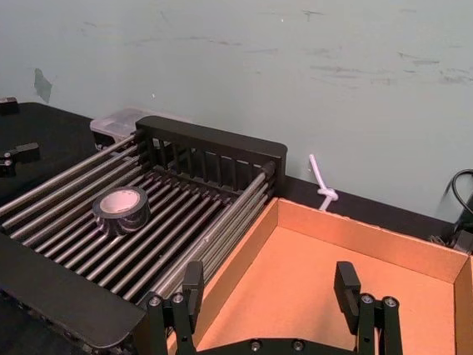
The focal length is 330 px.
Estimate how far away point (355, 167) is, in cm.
43.4
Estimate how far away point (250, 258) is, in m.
0.336
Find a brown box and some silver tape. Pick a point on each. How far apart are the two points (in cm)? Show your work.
Brown box: pixel (271, 291), depth ~ 31.4 cm
Silver tape: pixel (121, 212), depth ~ 35.5 cm
Difference across the image ~ 17.6 cm
Depth difference = 35.5 - 31.4 = 4.1 cm
Distance = sqrt(difference across the image**2 + depth difference**2) = sqrt(17.6**2 + 4.1**2) = 18.1 cm
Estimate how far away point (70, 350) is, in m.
0.267
